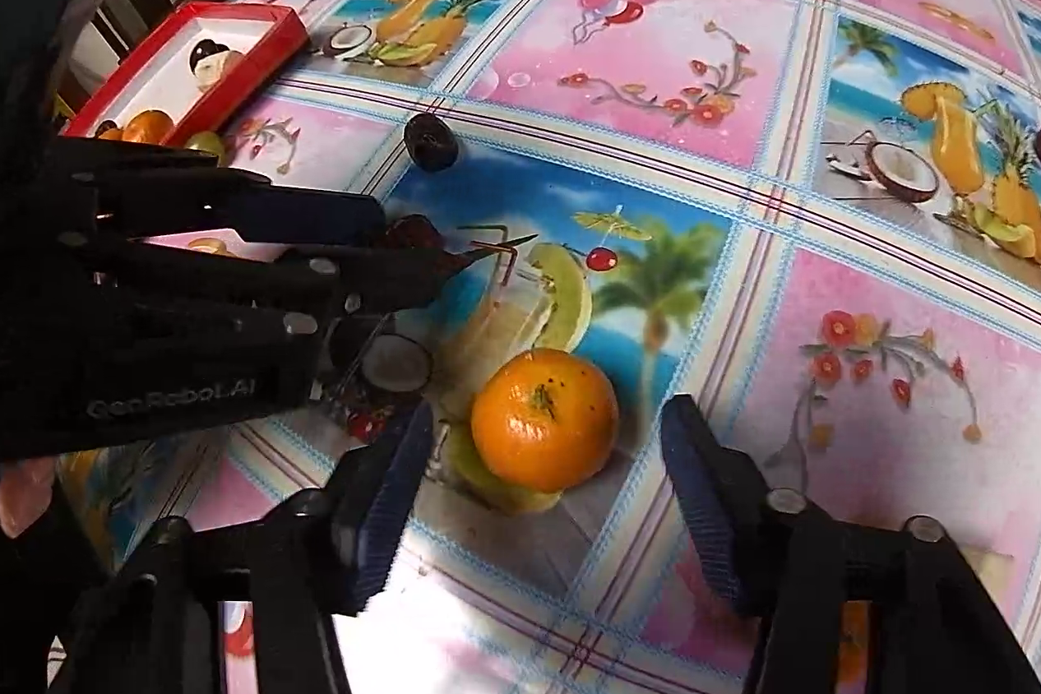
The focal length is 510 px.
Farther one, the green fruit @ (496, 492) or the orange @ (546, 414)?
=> The green fruit.
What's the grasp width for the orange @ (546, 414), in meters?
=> 0.035 m.
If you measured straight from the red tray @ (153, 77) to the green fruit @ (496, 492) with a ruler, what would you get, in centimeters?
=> 43.0 cm.
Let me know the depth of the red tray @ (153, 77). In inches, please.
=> 12.2 in.
